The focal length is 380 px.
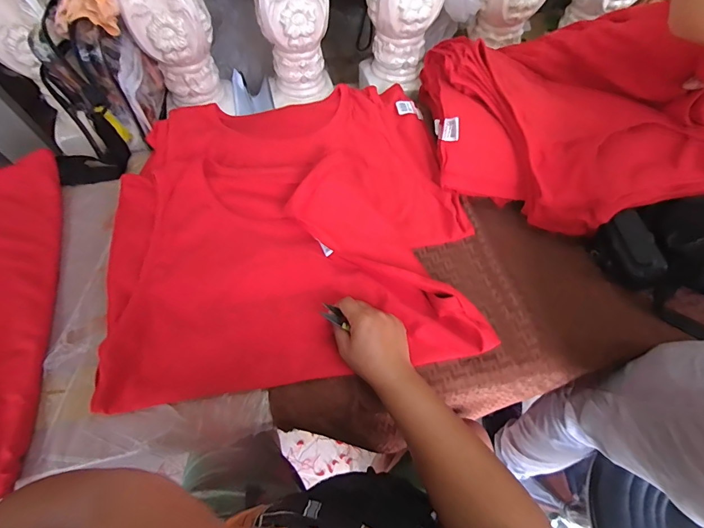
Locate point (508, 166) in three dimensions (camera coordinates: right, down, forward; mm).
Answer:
(240, -149, 577)

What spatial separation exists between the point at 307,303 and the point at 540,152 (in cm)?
38.7

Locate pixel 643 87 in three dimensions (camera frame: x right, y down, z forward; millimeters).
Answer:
(460, -279, 595)

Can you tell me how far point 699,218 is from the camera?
1.727ft

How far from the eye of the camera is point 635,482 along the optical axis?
590 millimetres

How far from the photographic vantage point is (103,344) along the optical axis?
1.544ft

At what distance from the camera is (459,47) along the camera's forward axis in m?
0.617

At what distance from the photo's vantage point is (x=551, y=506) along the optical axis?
0.918 meters

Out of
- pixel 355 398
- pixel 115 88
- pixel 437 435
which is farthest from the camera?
pixel 115 88

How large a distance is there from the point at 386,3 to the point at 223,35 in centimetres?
45.5

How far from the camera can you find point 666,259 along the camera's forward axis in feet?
1.680

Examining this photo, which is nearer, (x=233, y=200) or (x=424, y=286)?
(x=424, y=286)

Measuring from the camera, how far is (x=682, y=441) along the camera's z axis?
0.347 metres

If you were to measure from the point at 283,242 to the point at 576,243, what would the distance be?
0.441 m

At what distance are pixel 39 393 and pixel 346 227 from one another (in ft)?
1.426

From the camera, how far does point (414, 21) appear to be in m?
0.649

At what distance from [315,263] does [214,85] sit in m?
0.426

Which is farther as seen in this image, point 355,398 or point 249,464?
point 249,464

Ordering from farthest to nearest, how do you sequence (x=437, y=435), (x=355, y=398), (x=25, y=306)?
(x=25, y=306) → (x=355, y=398) → (x=437, y=435)

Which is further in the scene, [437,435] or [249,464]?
[249,464]

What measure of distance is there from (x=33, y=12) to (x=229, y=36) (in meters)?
0.435

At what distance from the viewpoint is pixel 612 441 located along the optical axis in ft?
1.596

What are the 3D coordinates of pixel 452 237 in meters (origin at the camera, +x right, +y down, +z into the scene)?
(0.149, -0.039, 0.557)
